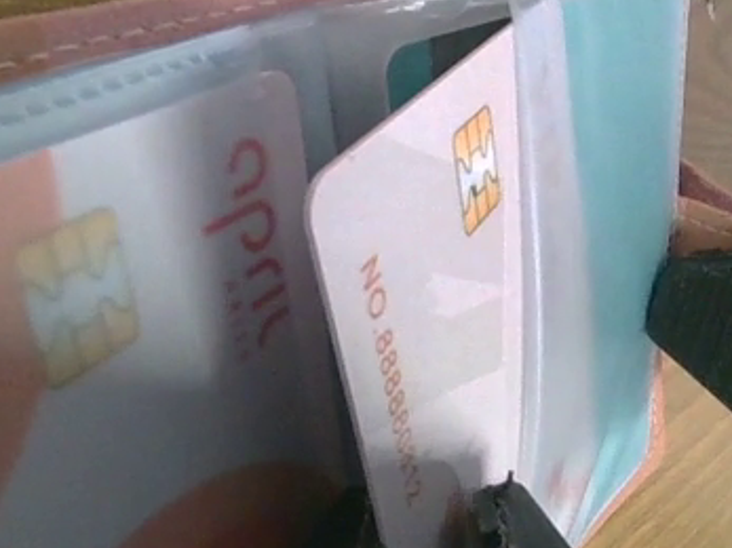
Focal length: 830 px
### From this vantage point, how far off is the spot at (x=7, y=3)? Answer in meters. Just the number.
0.068

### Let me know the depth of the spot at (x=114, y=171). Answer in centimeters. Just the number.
6.3

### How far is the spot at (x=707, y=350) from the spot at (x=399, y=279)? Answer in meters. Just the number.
0.075

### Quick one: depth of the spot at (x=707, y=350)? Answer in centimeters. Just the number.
13.0

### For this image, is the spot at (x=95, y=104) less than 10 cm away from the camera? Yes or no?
Yes

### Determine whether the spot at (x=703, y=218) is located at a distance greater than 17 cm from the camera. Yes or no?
No

